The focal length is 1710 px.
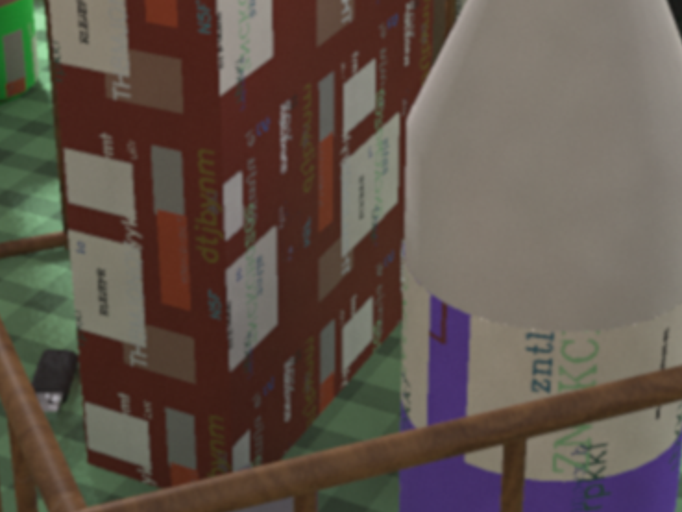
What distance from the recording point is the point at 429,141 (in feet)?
1.362

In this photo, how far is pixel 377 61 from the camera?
2.032 feet

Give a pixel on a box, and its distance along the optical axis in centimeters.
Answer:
(241, 111), 52.9 centimeters

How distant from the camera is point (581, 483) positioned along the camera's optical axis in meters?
0.438

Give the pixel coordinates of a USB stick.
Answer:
[54,379]

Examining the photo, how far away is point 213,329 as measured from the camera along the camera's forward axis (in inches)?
22.00

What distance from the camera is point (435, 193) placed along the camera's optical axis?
41.6 centimetres

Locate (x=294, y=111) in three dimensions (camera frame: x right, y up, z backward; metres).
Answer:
(-0.015, 0.048, -0.565)

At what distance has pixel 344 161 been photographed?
0.612 m

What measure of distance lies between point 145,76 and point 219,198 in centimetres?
4.5

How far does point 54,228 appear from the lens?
2.528 feet

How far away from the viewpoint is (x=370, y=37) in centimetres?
60.9

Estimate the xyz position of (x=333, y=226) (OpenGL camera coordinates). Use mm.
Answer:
(-3, 11, -616)

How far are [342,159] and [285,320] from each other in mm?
62

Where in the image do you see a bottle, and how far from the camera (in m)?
(555, 243), 0.403 m
